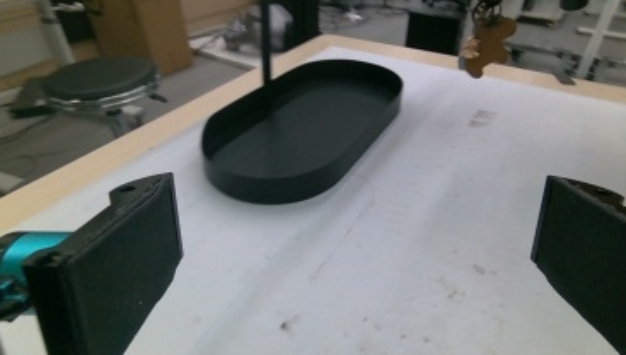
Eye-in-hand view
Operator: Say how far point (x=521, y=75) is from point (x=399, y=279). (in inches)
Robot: ~17.8 in
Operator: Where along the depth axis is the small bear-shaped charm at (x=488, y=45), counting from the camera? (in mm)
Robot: About 311 mm.
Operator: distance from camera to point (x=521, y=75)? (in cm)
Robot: That's 55.8 cm.
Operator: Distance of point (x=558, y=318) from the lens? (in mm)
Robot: Close to 239 mm.
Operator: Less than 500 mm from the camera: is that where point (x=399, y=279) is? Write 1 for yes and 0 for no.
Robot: 1
